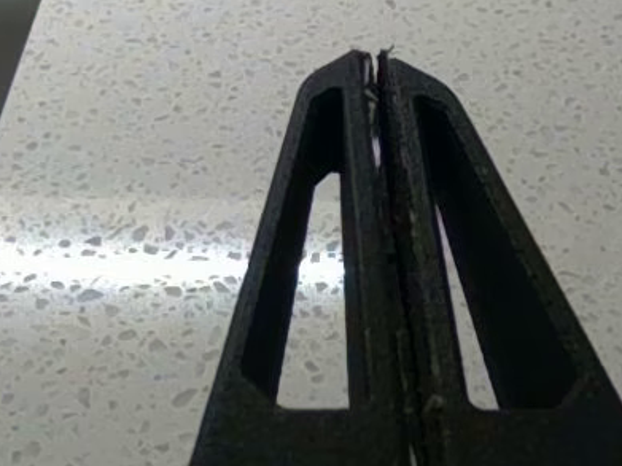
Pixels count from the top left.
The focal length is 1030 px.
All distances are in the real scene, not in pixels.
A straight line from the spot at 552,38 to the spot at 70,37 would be 0.18 metres long.
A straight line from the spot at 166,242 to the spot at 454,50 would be 0.13 metres long.
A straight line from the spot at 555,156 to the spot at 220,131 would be 0.11 metres long.
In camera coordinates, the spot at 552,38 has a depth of 0.37 metres.
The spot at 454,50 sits 0.36 metres from the camera.
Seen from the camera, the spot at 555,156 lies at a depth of 0.33 metres.
